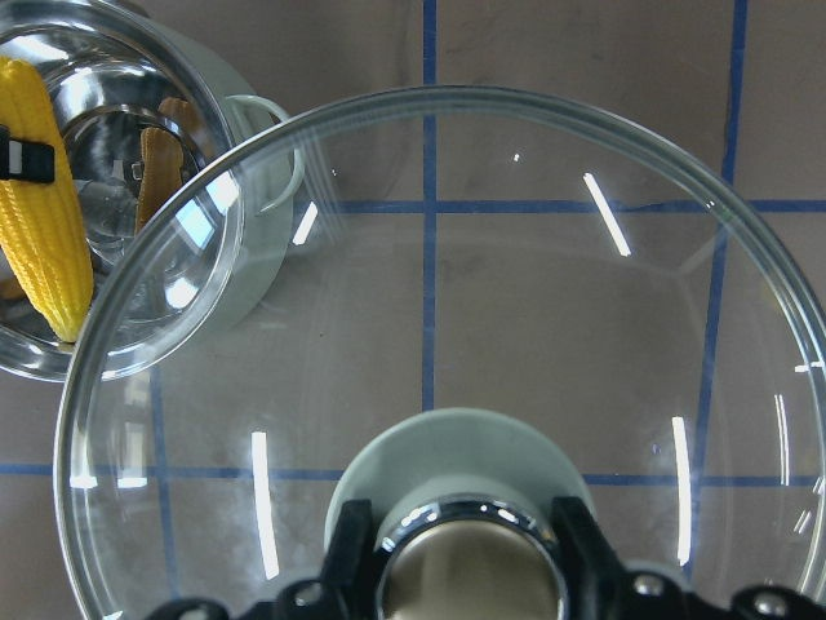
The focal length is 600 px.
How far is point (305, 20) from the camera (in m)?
0.46
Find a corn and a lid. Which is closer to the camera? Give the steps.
Corn: pixel (41, 220), depth ≈ 34.3 cm
Lid: pixel (511, 252), depth ≈ 49.0 cm
Compare the depths: 34.3 < 49.0
Closer: corn
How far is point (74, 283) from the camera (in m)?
0.37
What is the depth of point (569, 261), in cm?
48.9
